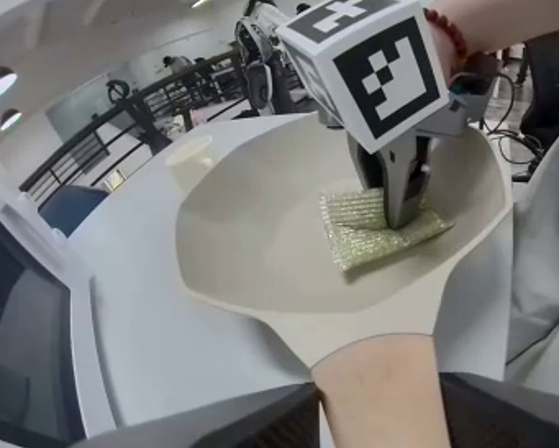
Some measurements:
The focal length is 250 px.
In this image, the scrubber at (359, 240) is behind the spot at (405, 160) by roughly 6.9cm.
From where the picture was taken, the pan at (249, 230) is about 31.5cm away.
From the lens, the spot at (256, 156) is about 34.3cm away.
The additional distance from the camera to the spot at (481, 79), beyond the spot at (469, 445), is 9.4cm.
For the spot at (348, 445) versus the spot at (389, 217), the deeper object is the spot at (389, 217).
